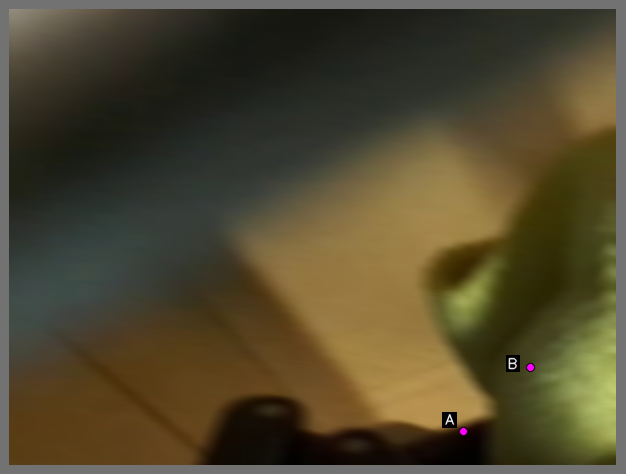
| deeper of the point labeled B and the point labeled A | the point labeled A |
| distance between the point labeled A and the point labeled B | 28 mm |
